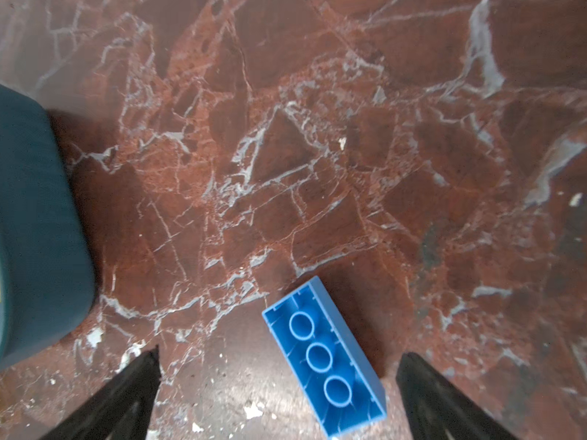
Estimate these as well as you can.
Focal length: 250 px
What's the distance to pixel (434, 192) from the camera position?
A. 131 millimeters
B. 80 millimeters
A
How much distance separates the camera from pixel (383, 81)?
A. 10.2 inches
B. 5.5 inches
B
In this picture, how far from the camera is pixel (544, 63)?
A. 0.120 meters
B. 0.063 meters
A
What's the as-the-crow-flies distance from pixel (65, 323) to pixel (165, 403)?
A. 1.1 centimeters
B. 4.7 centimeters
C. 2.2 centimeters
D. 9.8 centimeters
D
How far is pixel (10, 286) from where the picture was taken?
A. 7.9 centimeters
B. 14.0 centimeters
B
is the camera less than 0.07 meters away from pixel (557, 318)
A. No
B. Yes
A
